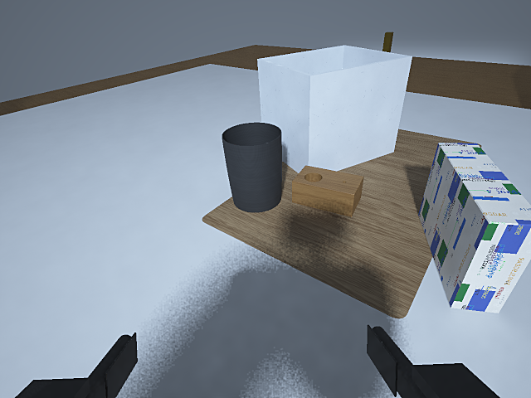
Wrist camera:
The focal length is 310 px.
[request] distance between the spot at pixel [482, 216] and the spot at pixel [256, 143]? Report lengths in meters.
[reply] Roughly 0.29 m
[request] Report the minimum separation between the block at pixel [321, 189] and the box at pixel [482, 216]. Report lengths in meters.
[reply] Roughly 0.08 m
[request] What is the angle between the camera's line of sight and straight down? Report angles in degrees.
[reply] Roughly 56°
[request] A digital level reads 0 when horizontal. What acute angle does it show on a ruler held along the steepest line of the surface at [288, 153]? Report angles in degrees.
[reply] Roughly 90°
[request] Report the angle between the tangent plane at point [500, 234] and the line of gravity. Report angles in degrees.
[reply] Roughly 0°
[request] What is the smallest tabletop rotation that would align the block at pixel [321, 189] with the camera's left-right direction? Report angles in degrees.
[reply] Roughly 28°
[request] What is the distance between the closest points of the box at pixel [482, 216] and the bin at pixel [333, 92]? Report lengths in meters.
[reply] Roughly 0.15 m
